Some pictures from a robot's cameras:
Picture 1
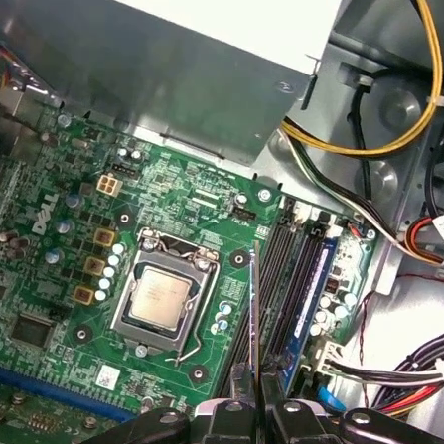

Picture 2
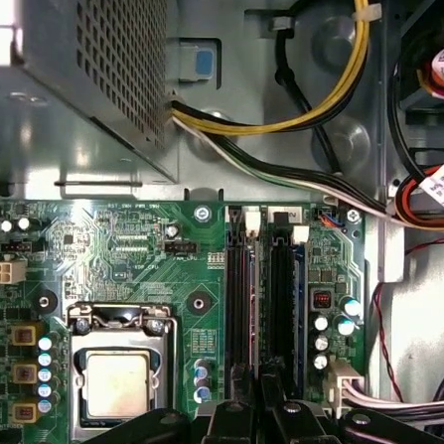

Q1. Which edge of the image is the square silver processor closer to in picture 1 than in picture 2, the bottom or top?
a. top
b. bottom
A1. a

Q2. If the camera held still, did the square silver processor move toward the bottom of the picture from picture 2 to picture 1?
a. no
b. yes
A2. a

